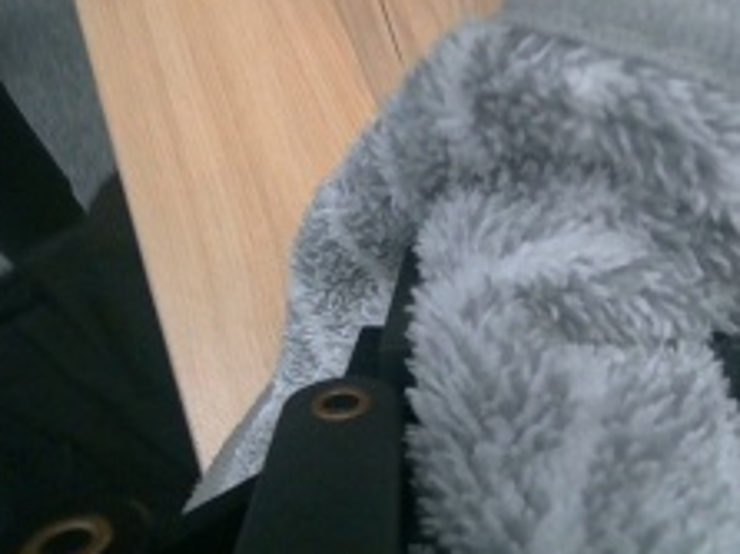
Looking at this photo, is pixel (127, 54) or the grey fluffy cloth at (721, 180) farther from where the picture was taken?
=> Looks like pixel (127, 54).
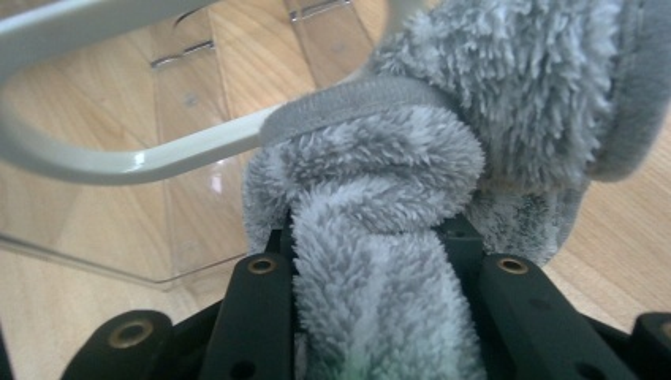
Looking at this photo, is pixel (102, 260) or the cloth at (380, 220) farther from where the picture was taken?
=> Looks like pixel (102, 260).
